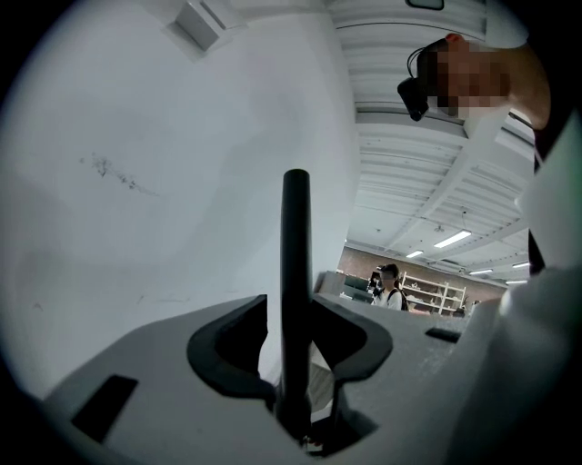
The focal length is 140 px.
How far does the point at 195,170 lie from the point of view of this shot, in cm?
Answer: Approximately 17.4 centimeters.
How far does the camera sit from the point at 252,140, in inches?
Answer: Approximately 9.8 inches.
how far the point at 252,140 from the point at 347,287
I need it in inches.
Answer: Approximately 129.5 inches.
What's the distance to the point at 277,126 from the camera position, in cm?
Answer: Approximately 29.5 centimeters.
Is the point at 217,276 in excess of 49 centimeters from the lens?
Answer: No.
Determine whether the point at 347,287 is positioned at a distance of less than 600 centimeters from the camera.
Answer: Yes.
